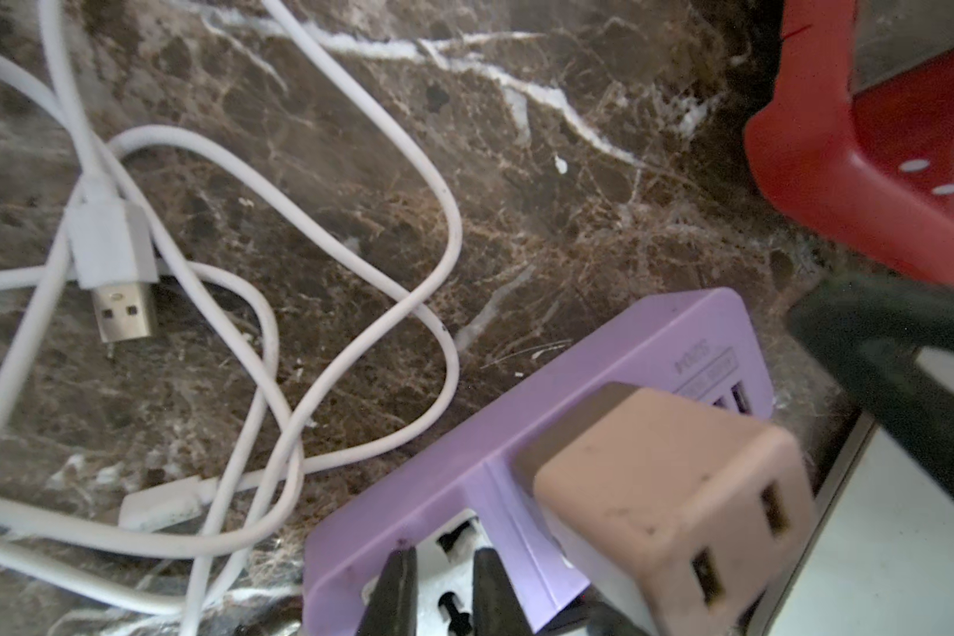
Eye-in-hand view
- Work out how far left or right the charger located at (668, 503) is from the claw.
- Right by 3.9cm.
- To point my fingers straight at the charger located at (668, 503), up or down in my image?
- Up.
